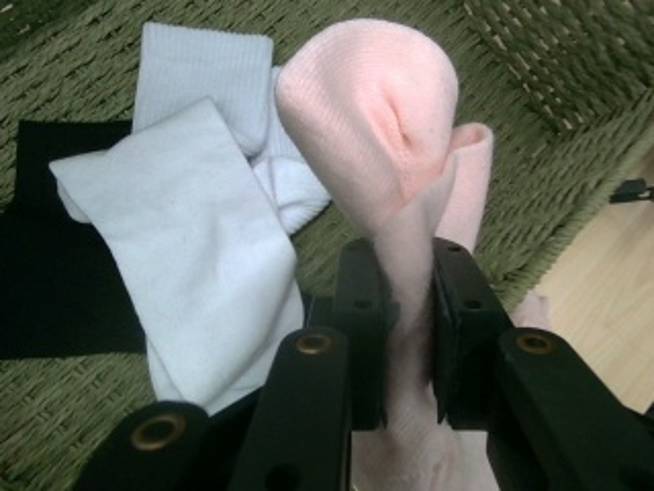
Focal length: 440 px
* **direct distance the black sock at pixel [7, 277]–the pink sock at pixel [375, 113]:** 21.0 cm
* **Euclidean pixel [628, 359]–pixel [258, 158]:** 29.8 cm
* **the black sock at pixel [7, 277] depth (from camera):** 21.9 cm
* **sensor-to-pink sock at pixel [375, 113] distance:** 9.1 cm
